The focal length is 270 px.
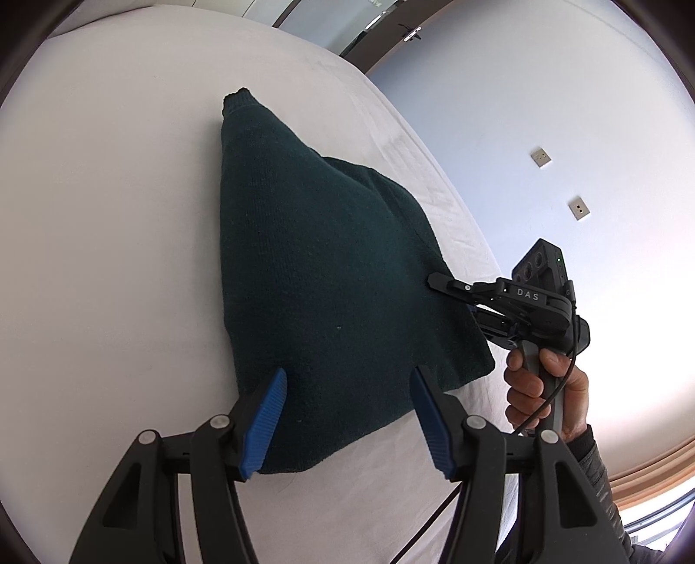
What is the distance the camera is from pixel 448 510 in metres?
0.181

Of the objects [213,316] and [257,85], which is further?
[257,85]

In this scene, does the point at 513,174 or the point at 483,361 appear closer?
the point at 483,361

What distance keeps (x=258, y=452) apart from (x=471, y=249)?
0.500 meters

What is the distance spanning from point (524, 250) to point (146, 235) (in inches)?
55.02

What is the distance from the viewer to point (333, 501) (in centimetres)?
13.7

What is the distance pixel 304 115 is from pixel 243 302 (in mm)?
339

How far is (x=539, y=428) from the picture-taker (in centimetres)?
18.0

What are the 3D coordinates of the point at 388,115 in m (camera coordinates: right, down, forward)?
(0.114, -0.522, 0.615)

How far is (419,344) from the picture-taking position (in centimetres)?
21.7

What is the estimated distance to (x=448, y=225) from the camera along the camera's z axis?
45.0cm

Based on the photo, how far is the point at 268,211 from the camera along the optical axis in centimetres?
15.3

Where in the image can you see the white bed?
(109,216)

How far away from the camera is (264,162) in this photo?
0.163 metres

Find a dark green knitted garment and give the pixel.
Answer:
(325,260)

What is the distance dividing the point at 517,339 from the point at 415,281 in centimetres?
11.8

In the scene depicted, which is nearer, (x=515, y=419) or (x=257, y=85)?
(x=515, y=419)

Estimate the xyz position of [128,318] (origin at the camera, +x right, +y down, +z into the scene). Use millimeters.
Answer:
(-121, 10, 111)

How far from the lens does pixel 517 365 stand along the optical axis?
203mm
